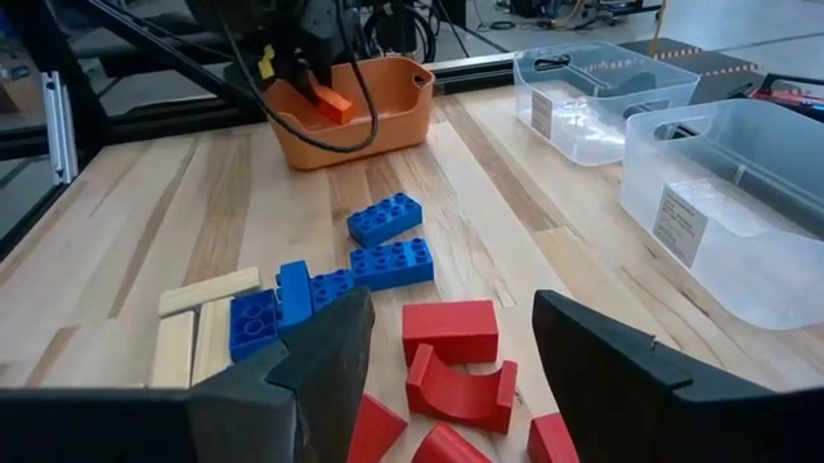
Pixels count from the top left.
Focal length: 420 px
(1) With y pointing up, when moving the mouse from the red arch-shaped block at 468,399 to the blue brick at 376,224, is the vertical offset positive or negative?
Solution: Positive
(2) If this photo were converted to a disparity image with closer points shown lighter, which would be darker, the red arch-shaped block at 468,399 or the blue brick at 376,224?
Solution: The blue brick
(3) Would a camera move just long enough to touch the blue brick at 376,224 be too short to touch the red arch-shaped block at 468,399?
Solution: No
